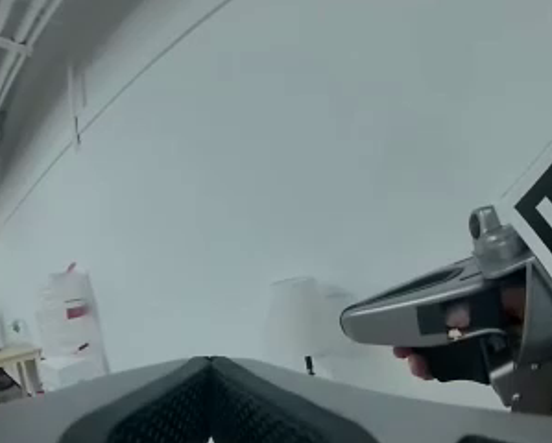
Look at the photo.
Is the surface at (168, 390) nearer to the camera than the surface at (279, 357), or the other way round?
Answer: the surface at (168, 390)
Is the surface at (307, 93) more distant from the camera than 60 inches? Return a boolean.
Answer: false
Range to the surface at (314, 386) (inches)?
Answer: 3.5 inches
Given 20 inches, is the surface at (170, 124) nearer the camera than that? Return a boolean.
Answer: false
